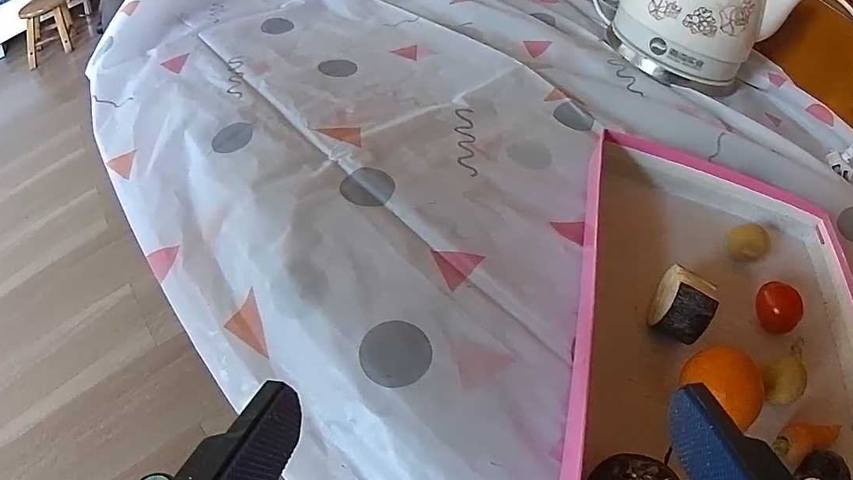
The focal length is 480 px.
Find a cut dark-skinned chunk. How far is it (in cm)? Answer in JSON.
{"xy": [682, 304], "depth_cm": 20.9}
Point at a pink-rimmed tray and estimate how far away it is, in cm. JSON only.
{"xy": [586, 298], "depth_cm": 20.6}
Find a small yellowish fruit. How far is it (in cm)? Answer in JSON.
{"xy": [748, 241], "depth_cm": 27.4}
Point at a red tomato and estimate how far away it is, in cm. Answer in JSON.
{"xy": [778, 306], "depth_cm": 23.4}
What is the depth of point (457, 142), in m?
0.30
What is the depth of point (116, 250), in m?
0.79
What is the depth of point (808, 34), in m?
0.43
